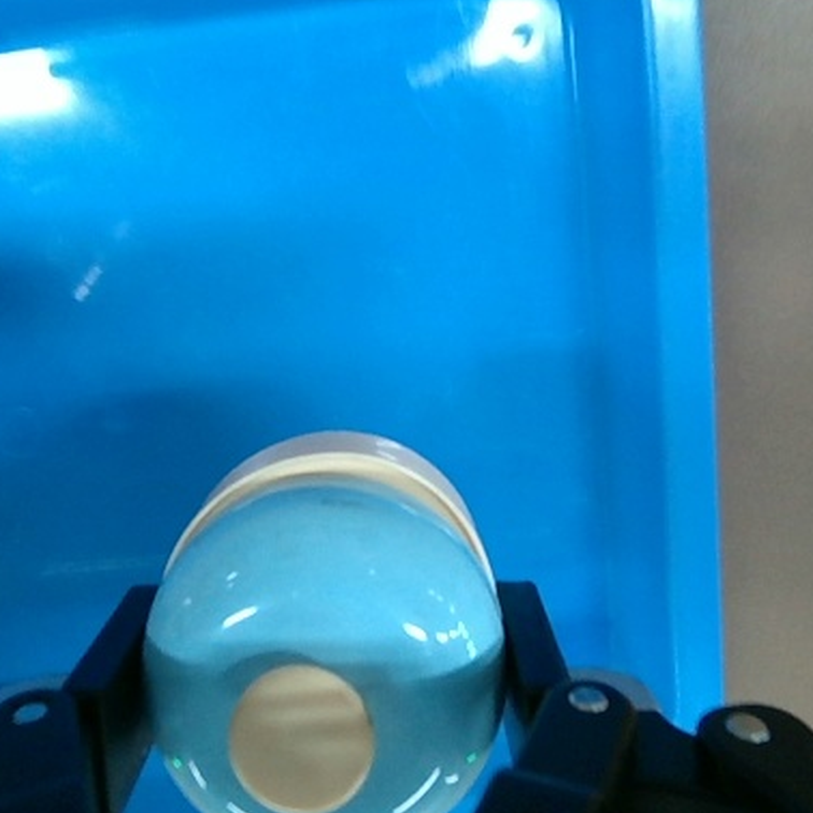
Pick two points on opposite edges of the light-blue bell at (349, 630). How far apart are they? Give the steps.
Physical size ≈ 5.5 cm
Opposite edges: (145, 630), (504, 630)
Size in the image = 504 - 145 = 359 px
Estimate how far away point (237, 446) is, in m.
0.25
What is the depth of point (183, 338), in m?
0.24
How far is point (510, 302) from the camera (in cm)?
23.7
